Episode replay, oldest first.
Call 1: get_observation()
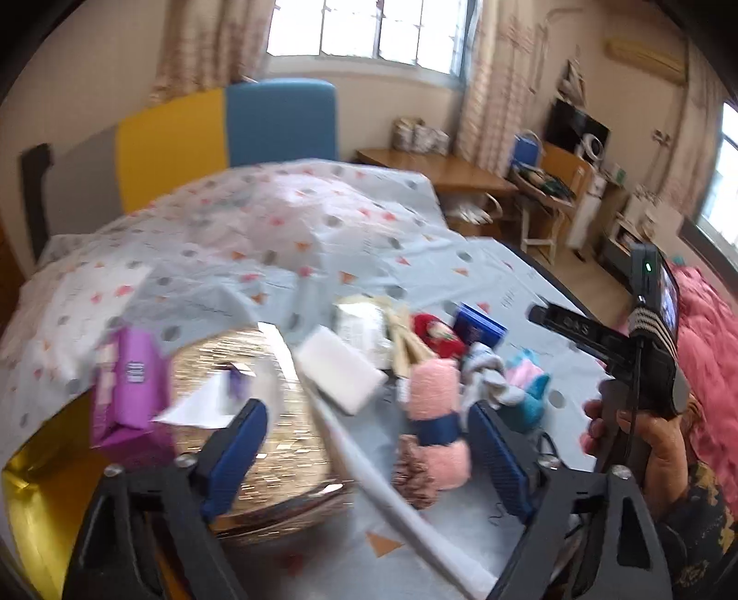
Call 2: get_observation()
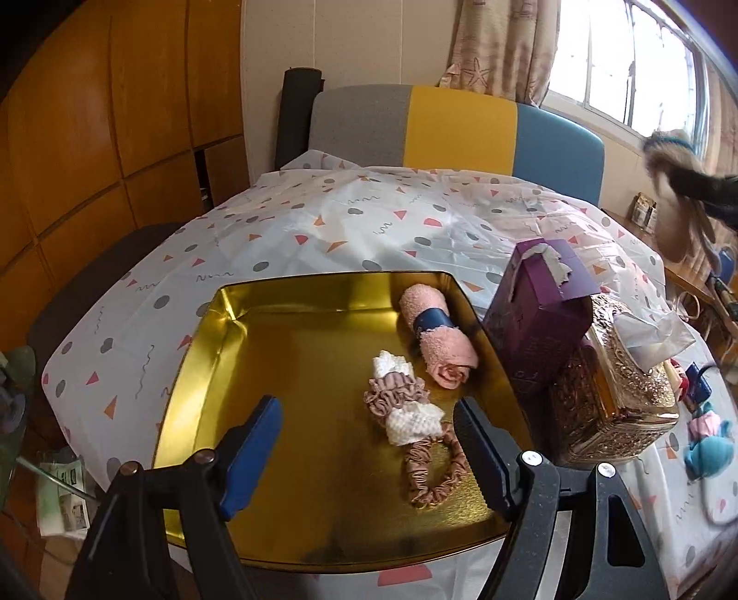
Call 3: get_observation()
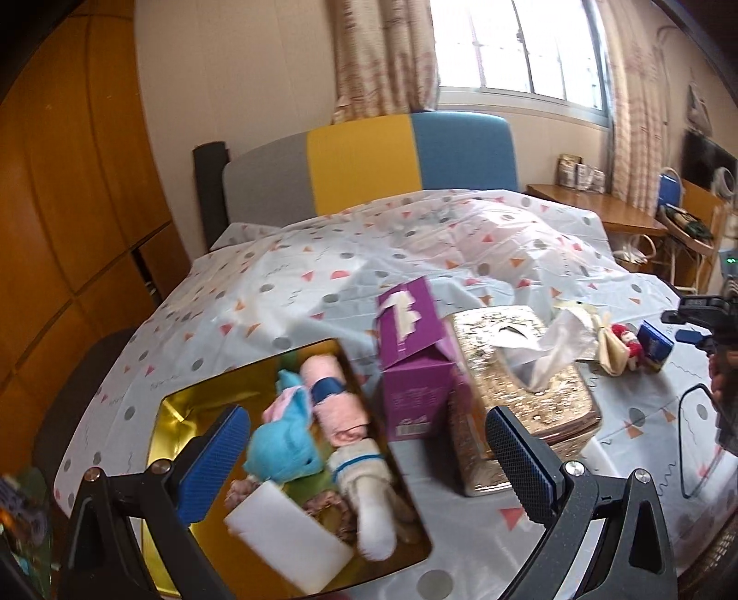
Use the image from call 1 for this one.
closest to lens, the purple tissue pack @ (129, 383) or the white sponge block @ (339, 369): the purple tissue pack
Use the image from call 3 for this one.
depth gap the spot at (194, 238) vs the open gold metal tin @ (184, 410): 96.4 cm
